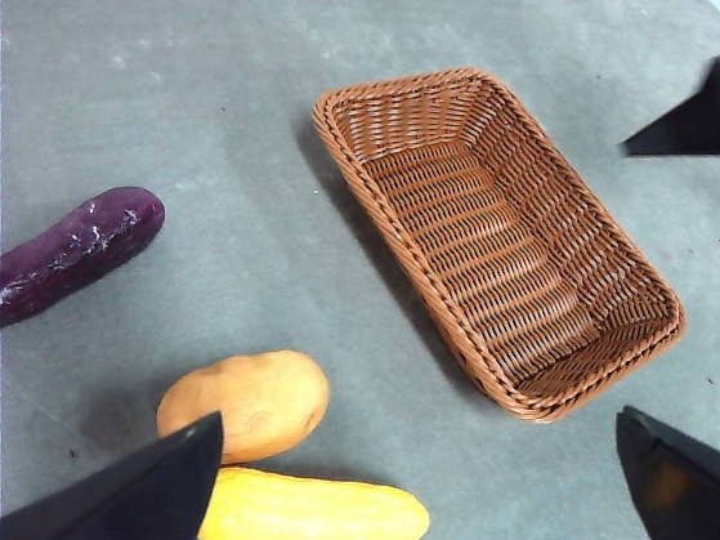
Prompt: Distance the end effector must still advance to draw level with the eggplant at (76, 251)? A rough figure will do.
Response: 23 centimetres

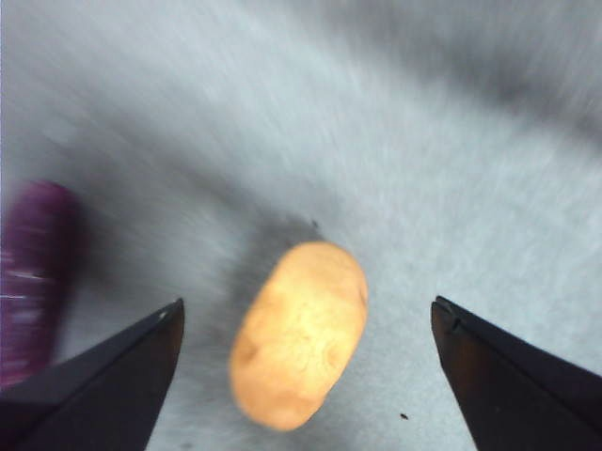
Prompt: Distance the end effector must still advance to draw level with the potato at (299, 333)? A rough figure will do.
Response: 5 centimetres

